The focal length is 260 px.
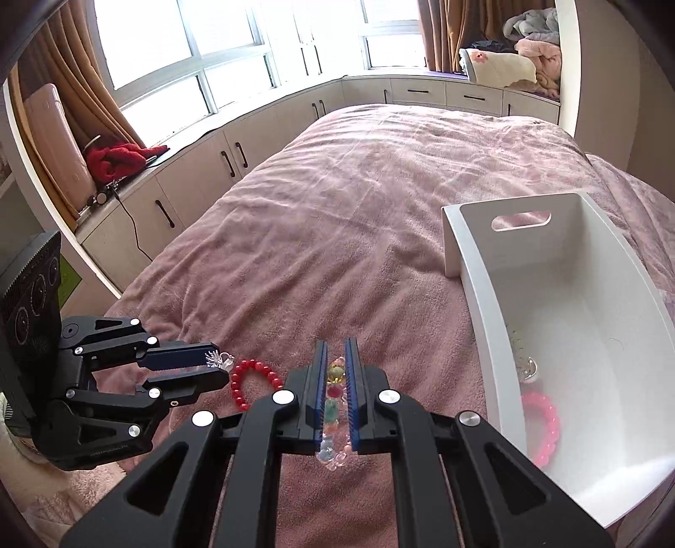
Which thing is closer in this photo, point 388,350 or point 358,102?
point 388,350

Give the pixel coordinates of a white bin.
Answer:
[472,295]

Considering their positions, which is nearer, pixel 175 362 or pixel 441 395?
pixel 175 362

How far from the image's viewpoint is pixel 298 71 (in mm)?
1839

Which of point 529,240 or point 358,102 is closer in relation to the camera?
point 529,240

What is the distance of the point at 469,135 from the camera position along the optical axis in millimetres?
488

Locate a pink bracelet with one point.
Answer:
[541, 425]

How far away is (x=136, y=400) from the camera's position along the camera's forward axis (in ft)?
0.32

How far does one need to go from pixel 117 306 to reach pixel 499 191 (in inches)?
27.62

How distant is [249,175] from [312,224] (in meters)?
0.30

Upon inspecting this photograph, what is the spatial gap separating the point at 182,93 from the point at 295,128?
846 millimetres

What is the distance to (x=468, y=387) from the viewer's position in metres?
0.20

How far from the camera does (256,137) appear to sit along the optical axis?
3.396 ft

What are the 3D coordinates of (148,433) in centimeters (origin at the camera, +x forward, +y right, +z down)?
(9.1, -9.9, 8.1)

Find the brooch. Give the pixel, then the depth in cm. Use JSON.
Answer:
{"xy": [217, 359], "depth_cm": 15.6}

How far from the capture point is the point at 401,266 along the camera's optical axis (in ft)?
1.00

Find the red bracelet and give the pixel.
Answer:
(253, 381)

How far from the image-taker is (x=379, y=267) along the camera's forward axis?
0.31 metres

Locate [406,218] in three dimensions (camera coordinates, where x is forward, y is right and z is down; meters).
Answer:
(0.346, 0.097, -0.086)

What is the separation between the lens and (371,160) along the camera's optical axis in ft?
1.55

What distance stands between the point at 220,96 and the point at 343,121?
136.5cm
